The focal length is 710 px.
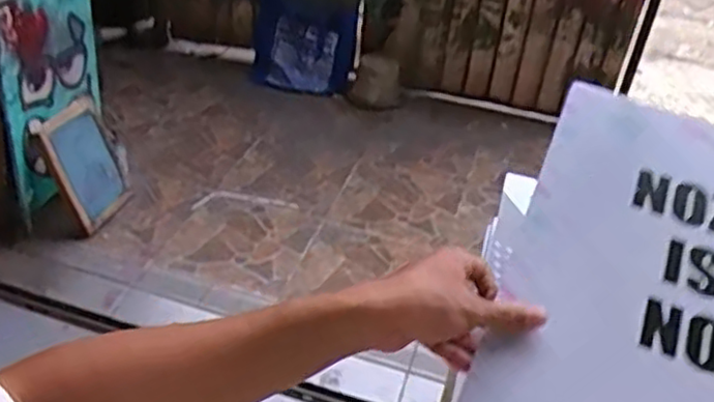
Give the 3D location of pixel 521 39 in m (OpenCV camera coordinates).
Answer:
(0.656, -0.648, 2.844)

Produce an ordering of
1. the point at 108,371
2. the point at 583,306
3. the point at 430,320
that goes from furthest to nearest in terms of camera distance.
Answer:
the point at 583,306
the point at 430,320
the point at 108,371

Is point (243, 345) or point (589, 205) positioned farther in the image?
point (589, 205)

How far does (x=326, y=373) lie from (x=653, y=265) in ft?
4.39

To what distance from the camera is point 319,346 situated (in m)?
0.48

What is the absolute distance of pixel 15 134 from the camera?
6.107 feet

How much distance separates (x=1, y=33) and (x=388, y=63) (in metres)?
1.58

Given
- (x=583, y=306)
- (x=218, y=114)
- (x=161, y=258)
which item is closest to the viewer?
(x=583, y=306)

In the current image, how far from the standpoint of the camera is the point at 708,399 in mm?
520

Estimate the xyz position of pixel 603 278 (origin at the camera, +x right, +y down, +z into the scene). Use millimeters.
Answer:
(192, 60, 567)

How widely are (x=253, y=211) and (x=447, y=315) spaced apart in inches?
71.32

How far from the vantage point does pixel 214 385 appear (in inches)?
17.97

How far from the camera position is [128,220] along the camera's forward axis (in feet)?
7.17

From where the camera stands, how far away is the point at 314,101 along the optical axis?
2.94 meters

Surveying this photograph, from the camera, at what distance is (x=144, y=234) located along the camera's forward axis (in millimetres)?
2175

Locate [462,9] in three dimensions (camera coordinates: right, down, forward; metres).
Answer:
(0.420, -0.770, 2.830)

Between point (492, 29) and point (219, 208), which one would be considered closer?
point (219, 208)

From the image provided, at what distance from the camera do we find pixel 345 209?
245.0cm

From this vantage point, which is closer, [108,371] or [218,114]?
[108,371]

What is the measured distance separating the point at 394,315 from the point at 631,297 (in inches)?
7.89

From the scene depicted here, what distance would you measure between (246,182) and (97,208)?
49.8 cm

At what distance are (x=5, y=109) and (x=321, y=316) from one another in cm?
168.8

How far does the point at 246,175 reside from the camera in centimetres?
242.2
